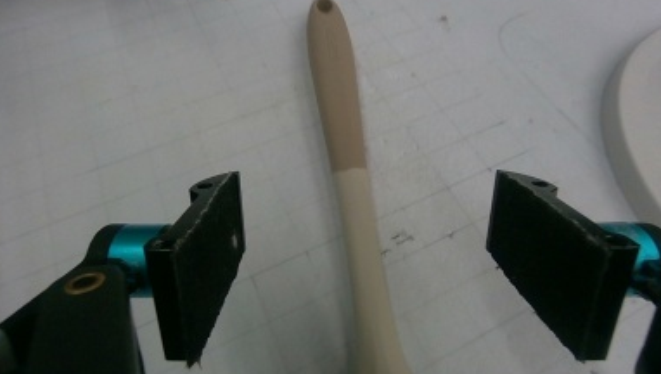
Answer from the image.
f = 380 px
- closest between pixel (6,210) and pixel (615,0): pixel (6,210)
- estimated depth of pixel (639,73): 193 millimeters
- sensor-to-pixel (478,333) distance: 143 millimeters
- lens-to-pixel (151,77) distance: 202 millimeters
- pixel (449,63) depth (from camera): 210 millimeters
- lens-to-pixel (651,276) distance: 66 millimeters
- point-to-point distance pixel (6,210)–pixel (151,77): 92 millimeters
